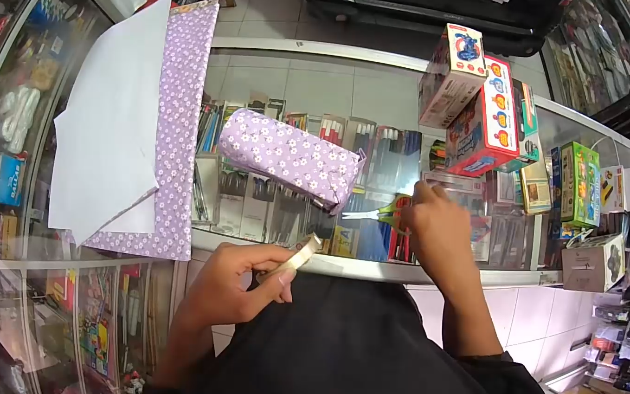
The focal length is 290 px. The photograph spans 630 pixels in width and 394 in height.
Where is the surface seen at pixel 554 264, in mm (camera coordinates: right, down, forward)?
(663, 205, 563)

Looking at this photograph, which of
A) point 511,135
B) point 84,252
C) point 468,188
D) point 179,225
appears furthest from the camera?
point 84,252

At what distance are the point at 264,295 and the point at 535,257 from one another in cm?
46.9

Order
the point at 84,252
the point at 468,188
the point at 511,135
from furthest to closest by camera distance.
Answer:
the point at 84,252 > the point at 468,188 > the point at 511,135

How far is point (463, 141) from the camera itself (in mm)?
348

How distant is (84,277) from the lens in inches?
32.50

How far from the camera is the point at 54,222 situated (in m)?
0.404

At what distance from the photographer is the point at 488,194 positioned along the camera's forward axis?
0.606 meters

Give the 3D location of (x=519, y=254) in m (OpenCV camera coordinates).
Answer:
(0.515, 0.156, 0.572)

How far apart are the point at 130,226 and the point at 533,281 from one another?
704 mm

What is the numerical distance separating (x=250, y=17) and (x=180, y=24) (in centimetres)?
143.7

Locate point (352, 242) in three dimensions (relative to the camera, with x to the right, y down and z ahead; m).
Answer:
(0.080, 0.099, 0.602)

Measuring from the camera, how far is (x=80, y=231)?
1.323ft

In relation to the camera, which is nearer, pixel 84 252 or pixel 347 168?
pixel 347 168

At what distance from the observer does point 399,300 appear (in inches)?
15.89

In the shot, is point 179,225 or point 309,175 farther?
point 179,225

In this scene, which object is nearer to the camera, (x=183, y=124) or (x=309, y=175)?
(x=309, y=175)

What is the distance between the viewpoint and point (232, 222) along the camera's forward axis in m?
0.599

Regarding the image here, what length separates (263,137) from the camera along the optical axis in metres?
0.352

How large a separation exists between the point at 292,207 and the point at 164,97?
0.350 m

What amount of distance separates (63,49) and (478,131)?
964mm

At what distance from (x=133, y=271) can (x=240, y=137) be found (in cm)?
102.2

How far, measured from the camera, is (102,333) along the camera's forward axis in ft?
2.557
